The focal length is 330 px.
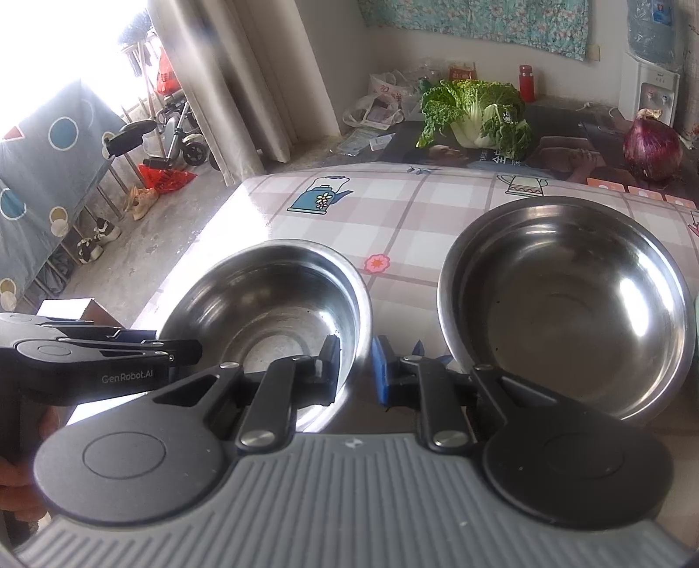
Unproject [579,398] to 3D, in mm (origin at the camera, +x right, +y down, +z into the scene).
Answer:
(133, 78, 147)

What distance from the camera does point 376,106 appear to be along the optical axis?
1.55 meters

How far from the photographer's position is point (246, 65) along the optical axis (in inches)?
45.54

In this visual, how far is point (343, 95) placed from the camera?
148.6 cm

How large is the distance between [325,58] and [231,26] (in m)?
0.48

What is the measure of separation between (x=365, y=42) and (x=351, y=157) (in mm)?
826

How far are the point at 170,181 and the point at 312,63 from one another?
1121 mm

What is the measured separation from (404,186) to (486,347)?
0.20 m

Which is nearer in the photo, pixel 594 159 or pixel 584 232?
pixel 584 232

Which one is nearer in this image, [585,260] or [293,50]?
[585,260]

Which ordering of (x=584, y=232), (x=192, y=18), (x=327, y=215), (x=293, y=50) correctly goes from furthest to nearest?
(x=293, y=50), (x=192, y=18), (x=327, y=215), (x=584, y=232)

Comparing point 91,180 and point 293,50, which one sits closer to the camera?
point 293,50

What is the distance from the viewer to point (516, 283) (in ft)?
0.66

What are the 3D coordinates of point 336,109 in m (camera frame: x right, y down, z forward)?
(-0.090, -0.764, 1.472)

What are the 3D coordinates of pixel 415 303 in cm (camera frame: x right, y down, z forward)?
(4.3, 2.6, 23.0)

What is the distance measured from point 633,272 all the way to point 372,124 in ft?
5.04

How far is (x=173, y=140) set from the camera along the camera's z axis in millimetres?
1351

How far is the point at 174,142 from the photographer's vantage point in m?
1.35

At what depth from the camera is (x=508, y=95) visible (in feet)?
1.20

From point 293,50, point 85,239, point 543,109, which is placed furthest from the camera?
point 85,239

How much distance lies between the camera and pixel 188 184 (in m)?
1.75

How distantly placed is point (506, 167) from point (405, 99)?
1190mm

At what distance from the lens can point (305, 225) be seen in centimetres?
32.6
